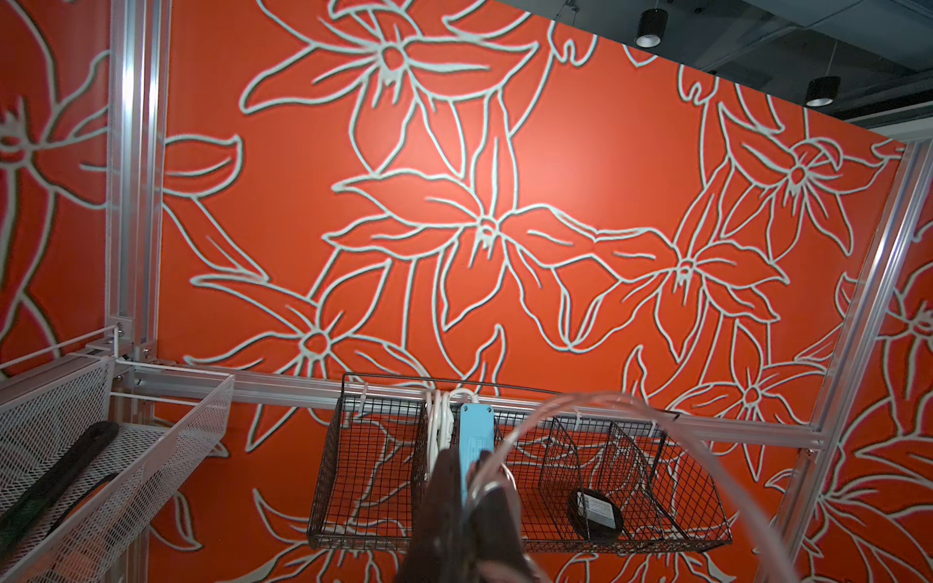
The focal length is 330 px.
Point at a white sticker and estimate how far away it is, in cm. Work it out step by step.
Pixel: (597, 508)
Endpoints: (578, 503), (614, 517)
Span in pixels = √((614 − 578)² + (517 − 503)²) = 39 px
Physical span ≈ 5.7 cm
Depth = focal length × physical span ÷ span in pixels = 330 × 5.7 ÷ 39 = 48.2 cm
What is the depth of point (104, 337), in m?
0.381
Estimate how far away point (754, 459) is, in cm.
66.3
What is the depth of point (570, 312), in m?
0.537
